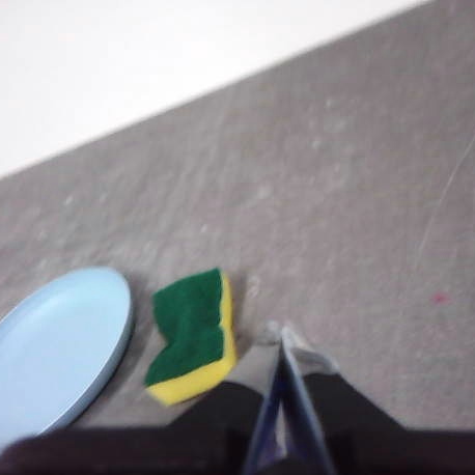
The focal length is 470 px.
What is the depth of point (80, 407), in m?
0.381
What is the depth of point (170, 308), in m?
0.386
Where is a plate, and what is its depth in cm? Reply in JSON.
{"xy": [39, 357], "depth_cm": 46.6}
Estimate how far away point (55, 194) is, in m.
0.747
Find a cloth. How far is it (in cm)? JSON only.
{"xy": [191, 335], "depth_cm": 35.1}
